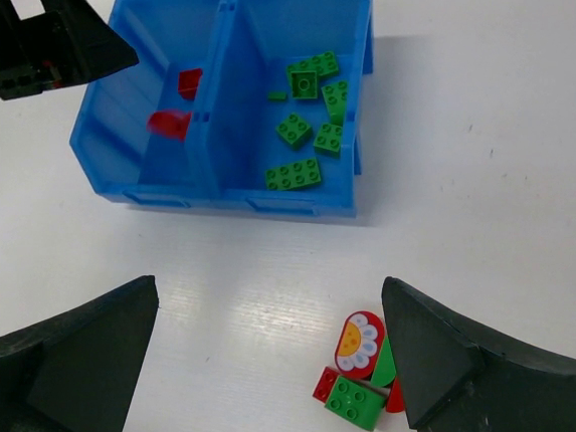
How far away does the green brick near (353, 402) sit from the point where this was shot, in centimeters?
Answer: 35.1
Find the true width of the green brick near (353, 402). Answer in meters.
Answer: 0.031
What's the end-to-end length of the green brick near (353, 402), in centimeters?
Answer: 4.6
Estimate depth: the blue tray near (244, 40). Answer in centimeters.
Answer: 44.5
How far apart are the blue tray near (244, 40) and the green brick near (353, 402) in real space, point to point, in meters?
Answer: 0.396
